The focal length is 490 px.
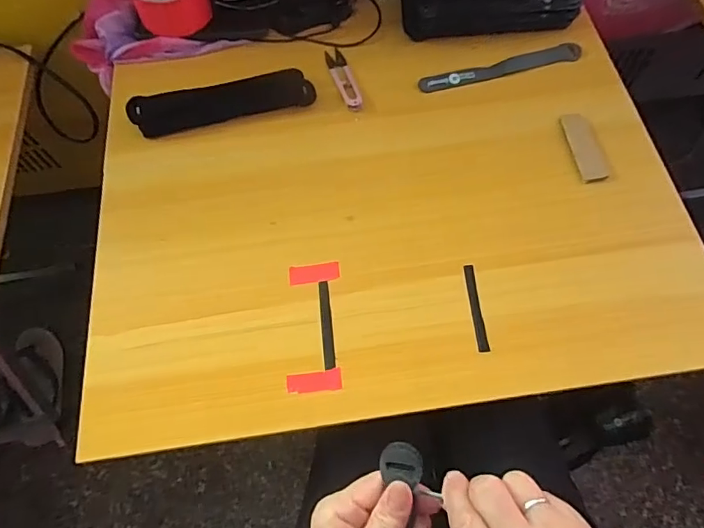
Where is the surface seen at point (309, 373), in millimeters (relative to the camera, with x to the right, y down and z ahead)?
(-37, 98, 438)

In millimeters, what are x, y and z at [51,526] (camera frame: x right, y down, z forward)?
(-556, 487, 922)

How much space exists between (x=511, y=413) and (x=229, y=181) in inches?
14.79

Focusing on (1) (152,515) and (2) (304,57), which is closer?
(2) (304,57)

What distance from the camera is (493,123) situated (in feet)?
1.75

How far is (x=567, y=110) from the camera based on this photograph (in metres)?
0.54

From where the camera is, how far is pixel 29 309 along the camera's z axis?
105.6 cm

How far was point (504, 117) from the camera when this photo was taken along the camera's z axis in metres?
0.54

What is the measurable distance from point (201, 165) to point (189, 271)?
12.1 cm

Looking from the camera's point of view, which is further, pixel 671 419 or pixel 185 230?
pixel 671 419

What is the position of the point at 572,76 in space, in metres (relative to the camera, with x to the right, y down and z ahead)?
(0.253, -0.214, 0.553)

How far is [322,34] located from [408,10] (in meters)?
0.11

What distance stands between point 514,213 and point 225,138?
1.071ft

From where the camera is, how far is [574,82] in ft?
1.80

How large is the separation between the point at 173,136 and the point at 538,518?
506mm

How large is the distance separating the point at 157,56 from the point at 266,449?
2.314ft

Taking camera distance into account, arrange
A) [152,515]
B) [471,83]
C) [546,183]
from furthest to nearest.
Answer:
[152,515]
[471,83]
[546,183]

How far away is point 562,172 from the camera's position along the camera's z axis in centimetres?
51.1

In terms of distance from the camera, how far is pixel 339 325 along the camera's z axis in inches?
18.03

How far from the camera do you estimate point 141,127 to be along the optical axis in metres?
0.55

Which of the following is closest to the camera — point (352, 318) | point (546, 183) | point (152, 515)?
point (352, 318)

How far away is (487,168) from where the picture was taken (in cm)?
51.6

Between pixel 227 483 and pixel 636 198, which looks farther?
pixel 227 483
